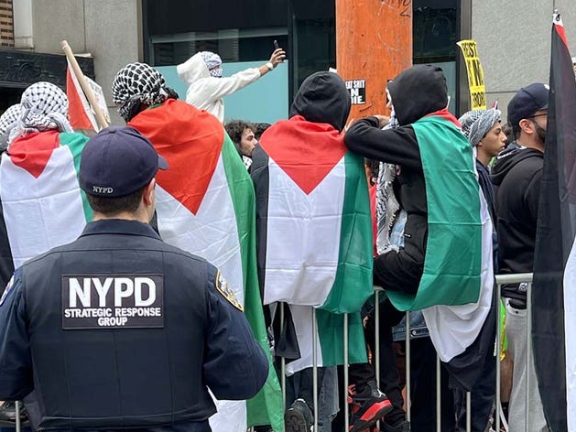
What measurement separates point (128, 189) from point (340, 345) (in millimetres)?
2409

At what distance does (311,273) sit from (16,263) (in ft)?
4.66

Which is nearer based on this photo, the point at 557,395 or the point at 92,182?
the point at 92,182

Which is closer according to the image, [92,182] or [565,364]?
[92,182]

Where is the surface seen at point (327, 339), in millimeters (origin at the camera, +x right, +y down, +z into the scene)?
(205, 641, 5468)

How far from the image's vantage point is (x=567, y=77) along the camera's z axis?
14.1 ft

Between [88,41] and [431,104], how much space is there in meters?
12.9

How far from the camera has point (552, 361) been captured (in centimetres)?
437

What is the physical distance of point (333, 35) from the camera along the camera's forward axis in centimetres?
1523

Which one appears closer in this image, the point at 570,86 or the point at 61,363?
the point at 61,363

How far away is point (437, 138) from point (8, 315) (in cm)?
259

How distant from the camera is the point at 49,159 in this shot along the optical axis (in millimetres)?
4894

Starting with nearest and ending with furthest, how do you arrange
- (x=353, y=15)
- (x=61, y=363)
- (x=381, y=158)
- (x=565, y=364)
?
(x=61, y=363) < (x=565, y=364) < (x=381, y=158) < (x=353, y=15)

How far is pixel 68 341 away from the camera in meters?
3.20

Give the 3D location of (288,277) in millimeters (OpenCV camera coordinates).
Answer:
(0, 307, 5219)

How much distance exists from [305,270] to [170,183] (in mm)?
820

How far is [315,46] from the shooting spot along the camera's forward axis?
50.6 ft

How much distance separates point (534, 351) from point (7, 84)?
1321 centimetres

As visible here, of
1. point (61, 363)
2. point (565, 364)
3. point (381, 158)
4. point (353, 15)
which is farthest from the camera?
point (353, 15)

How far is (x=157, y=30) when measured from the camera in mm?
16855

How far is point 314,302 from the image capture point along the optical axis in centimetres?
531

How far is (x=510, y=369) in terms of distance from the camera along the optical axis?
623 centimetres

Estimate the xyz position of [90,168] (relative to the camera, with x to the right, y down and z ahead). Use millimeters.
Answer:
(-624, -149, 3335)
